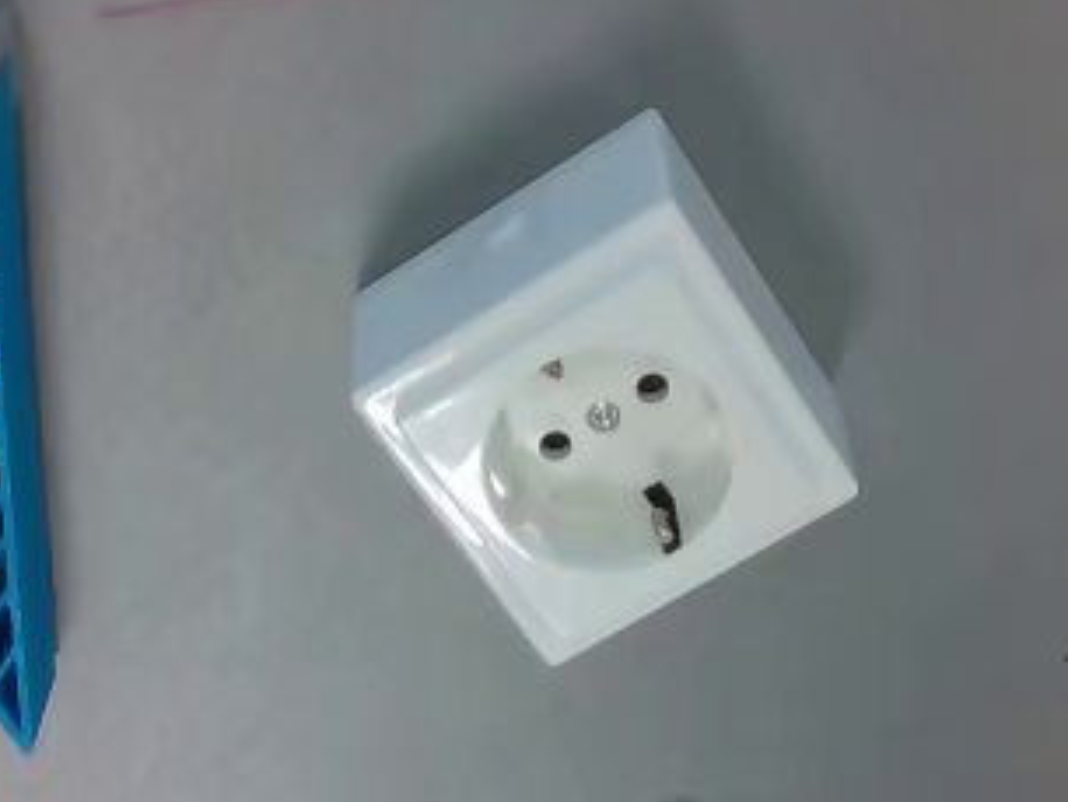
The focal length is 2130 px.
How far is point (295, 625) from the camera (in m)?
0.406
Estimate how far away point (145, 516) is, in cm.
39.4
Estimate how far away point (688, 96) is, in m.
0.359
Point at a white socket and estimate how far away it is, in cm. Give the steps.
Position in the image: (590, 379)
Opposite edges: (481, 219), (706, 574)
Apparent size = sqrt((706 - 481)**2 + (574 - 219)**2) = 420 px
Physical size ~ 7.0 cm
Distance = focal length * physical size / apparent size = 2130 * 7.0 / 420 = 35.5 cm
